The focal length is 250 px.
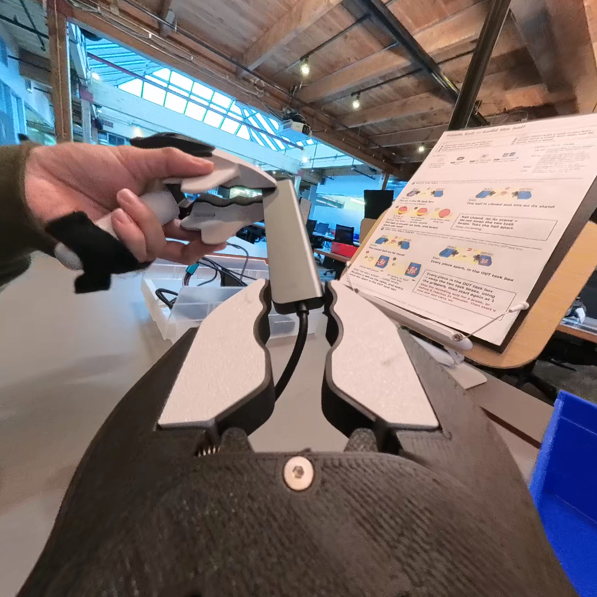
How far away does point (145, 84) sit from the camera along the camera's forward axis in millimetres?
4832

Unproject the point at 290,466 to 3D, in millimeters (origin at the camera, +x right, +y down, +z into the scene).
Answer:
(-2, 35, 52)

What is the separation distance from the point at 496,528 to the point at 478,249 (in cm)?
44.4

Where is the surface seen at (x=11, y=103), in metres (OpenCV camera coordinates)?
(-4.912, -3.336, 4.289)

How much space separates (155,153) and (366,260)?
1.354ft

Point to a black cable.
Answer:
(298, 347)

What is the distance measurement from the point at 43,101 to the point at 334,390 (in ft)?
25.259

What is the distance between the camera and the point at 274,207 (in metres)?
0.194

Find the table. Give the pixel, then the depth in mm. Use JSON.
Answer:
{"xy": [64, 339], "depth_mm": 326}

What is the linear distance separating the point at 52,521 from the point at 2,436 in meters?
0.095

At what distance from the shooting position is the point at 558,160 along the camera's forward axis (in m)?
0.394

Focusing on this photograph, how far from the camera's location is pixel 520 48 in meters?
3.034

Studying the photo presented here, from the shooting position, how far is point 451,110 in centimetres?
462.5

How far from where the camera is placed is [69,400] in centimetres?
24.0

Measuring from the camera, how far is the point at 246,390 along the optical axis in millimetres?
71

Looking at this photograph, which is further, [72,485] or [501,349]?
[501,349]

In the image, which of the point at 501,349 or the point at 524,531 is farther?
the point at 501,349

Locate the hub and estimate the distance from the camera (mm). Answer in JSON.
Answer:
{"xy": [292, 245], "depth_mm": 160}

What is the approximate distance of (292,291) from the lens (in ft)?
0.449

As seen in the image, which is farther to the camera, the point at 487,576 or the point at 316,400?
the point at 316,400
